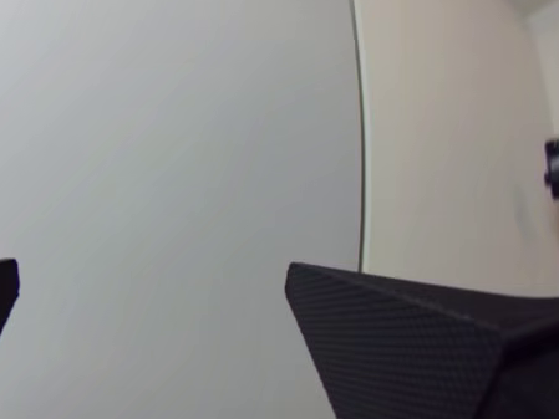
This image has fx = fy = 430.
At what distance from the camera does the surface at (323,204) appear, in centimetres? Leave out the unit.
71.8
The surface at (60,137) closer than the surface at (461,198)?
yes
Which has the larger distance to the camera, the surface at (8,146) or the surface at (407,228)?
surface at (407,228)
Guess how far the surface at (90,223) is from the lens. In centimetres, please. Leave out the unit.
52.6
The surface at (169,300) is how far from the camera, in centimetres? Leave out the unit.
57.3
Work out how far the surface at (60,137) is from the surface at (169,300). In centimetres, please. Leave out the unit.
27.3
